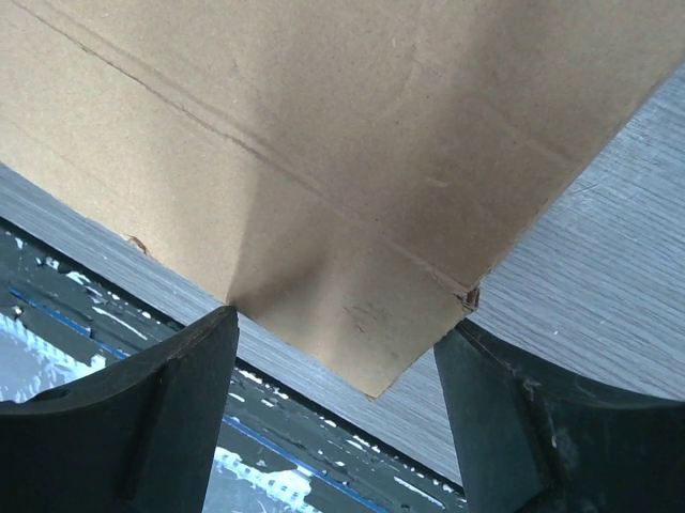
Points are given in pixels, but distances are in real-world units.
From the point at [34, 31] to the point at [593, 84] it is 14.0 centimeters.
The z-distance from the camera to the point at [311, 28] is 8.5 centimeters.
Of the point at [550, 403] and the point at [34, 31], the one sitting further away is the point at [34, 31].
